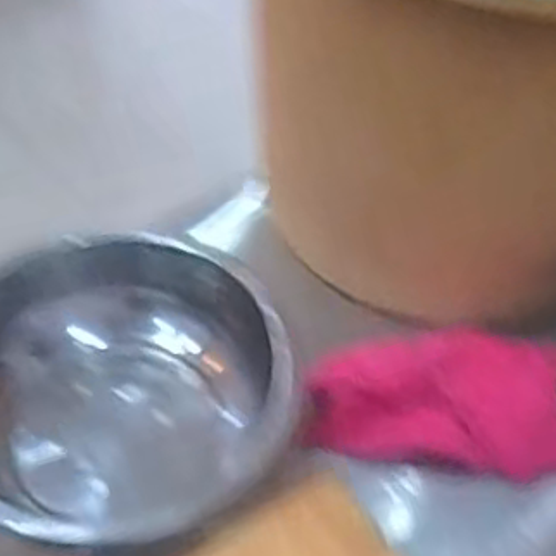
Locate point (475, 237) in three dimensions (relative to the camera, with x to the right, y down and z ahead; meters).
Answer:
(0.119, -0.024, 0.619)

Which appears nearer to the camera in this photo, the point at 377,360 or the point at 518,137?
the point at 518,137

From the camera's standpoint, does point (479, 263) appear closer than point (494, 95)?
No

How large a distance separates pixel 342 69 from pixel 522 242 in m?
0.16

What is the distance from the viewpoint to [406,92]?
550 millimetres

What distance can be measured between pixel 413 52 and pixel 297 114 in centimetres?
10.5

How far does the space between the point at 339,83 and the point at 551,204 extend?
0.471 ft

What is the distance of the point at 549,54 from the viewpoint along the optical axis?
1.699ft

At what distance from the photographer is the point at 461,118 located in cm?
54.8

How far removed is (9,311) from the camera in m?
0.66

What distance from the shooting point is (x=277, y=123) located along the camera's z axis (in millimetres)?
625

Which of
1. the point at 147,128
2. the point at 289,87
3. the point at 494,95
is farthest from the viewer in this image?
the point at 147,128

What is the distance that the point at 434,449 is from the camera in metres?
0.63

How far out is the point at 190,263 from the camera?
2.199 feet

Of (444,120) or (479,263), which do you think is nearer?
(444,120)

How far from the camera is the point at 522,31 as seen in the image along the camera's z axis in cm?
51.0

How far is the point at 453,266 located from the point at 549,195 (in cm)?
8.4

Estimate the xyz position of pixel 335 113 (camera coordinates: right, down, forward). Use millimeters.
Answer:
(33, -94, 591)

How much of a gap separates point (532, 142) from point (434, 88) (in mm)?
65

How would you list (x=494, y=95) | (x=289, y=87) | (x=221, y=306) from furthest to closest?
(x=221, y=306), (x=289, y=87), (x=494, y=95)

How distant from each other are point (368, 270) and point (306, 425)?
10.8cm

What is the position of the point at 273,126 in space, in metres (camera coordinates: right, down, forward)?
(-0.002, -0.092, 0.631)

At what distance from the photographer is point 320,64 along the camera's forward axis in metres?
0.57
